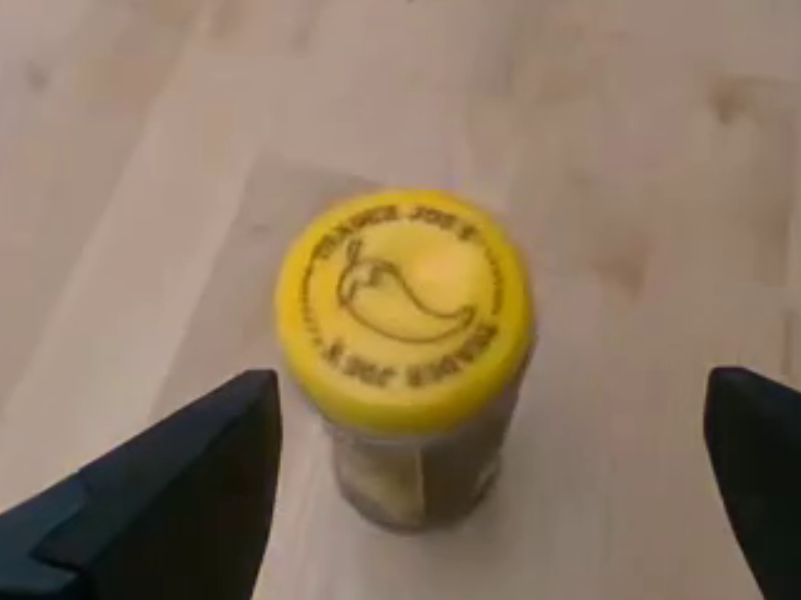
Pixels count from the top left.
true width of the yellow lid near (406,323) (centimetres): 4.6
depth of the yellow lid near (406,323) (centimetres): 14.3
